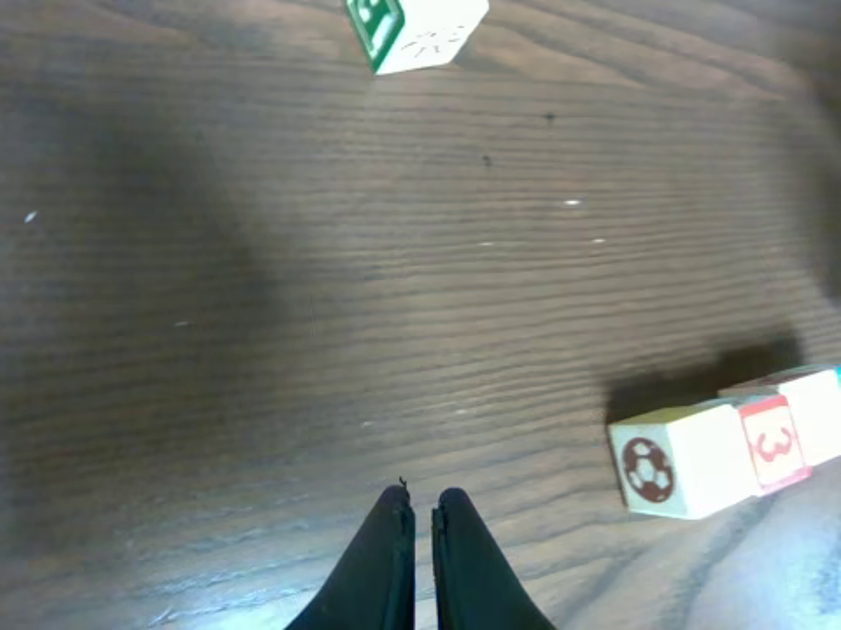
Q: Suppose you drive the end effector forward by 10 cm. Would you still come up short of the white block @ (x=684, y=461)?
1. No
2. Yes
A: 1.
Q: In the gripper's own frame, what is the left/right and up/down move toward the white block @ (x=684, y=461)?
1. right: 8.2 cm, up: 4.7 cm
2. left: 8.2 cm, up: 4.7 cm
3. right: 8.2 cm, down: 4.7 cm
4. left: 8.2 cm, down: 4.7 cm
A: 3.
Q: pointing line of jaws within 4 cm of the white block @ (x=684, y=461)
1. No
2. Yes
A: 1.
